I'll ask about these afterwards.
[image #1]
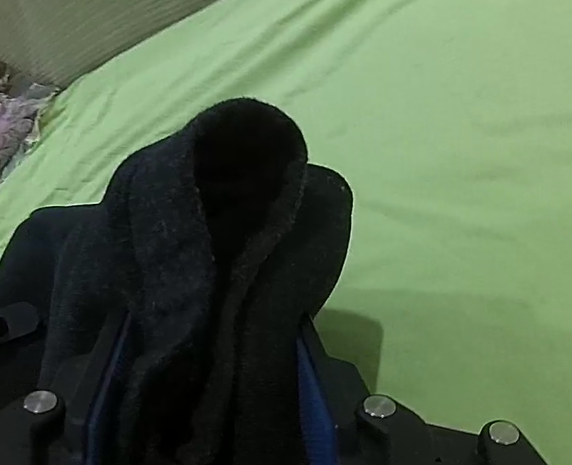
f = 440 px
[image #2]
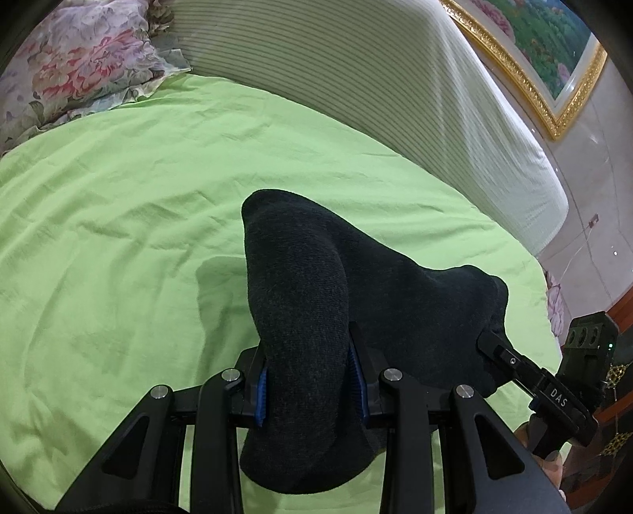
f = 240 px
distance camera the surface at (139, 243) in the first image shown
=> 4 inches
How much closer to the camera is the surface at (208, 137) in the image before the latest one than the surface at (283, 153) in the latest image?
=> 7 inches
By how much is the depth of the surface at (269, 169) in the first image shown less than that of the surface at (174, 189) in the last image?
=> 3 inches
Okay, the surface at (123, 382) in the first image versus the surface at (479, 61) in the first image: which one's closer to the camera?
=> the surface at (123, 382) in the first image
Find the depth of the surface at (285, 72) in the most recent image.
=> 13 inches
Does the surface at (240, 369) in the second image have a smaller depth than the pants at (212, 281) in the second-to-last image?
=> yes
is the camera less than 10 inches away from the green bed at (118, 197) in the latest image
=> yes
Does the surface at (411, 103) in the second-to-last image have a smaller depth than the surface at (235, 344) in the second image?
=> no
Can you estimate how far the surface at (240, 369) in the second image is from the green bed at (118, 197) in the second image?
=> 8 inches
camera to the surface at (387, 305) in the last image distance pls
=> 5 inches
